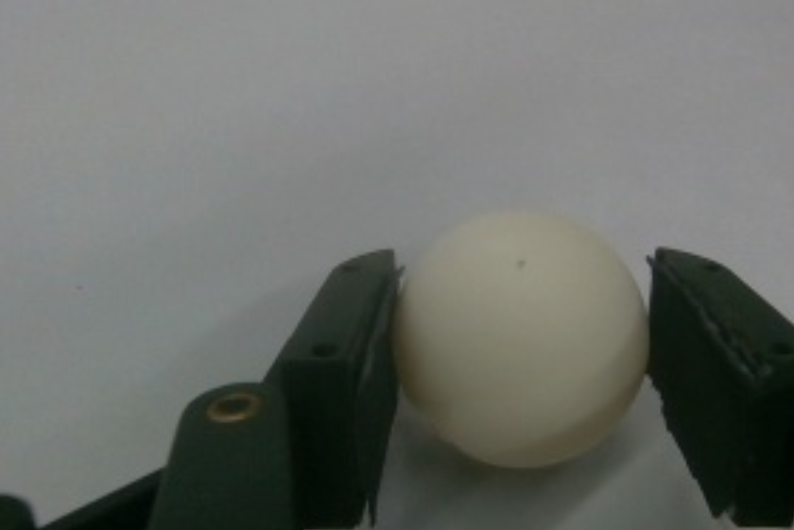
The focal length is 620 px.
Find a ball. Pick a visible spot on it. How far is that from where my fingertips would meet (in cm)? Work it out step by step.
Where the fingertips would meet: at (521, 296), depth ≈ 11.2 cm
Ball: at (520, 338), depth ≈ 6.7 cm
Ahead = object depth − fingertip depth = 6.7 − 11.2 = -4.5 cm
Right of the fingertips ≈ -0.4 cm
Down from the fingertips ≈ 0.2 cm
Distance = √(ahead² + right² + down²) = √((-4.5)² + (-0.4)² + 0.2²) = 4.5 cm
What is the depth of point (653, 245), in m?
0.135
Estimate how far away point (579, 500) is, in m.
0.102
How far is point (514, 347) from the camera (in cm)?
6.7
